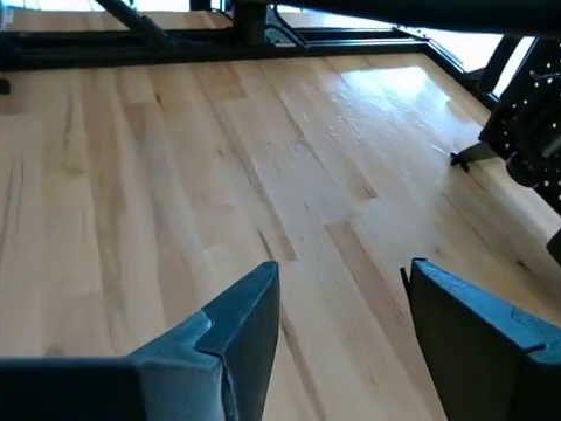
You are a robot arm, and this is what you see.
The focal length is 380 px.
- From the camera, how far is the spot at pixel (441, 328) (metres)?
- 0.081 m
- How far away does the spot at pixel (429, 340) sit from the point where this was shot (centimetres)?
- 8.7 cm
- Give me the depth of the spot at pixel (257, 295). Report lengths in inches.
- 3.2 in
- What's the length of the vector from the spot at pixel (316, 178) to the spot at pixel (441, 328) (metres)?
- 0.390 m
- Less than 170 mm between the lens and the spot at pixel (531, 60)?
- no
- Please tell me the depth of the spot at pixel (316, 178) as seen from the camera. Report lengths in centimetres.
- 46.6 cm
